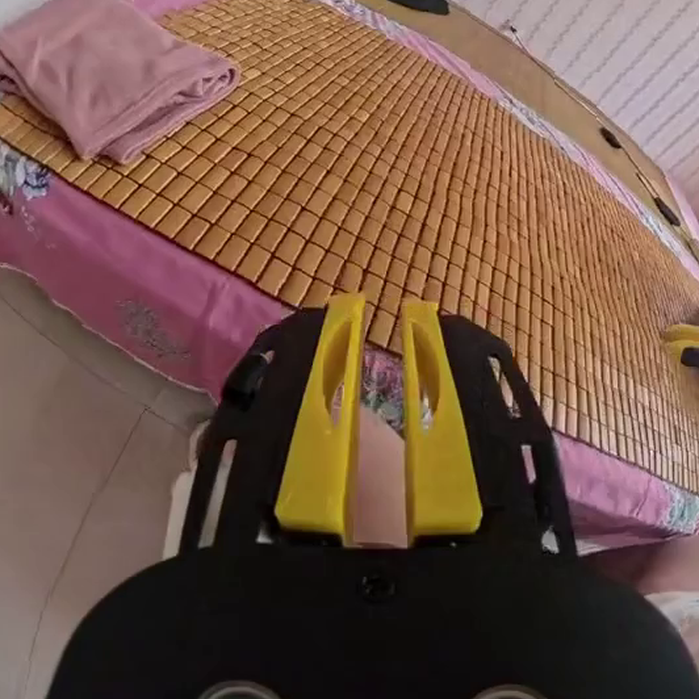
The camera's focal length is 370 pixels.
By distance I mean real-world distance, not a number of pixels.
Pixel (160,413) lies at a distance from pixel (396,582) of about 36 inches.
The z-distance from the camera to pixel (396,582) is 2 inches.
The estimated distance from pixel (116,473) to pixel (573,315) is 40 inches.
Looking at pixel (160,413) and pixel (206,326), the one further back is pixel (160,413).
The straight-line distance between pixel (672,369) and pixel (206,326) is 38 inches.
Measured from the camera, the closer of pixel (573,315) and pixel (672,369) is pixel (573,315).
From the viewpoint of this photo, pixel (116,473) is 30 inches away.
